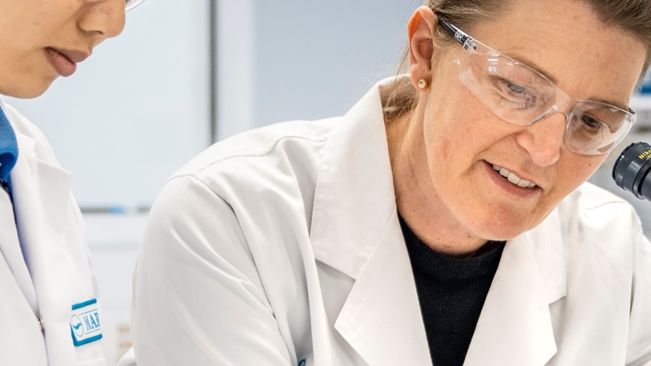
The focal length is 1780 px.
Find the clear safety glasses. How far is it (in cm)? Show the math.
Location: (536, 96)
Opposite edges: (436, 17), (619, 140)
Apparent size = √((619 - 436)² + (140 - 17)²) = 220 px
Real size ≈ 15.4 cm
Distance from the camera = focal length · real size / apparent size = 1780 · 15.4 / 220 = 124.6 cm
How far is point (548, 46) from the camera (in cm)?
122.5
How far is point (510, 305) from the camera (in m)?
1.342
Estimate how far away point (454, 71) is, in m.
1.274
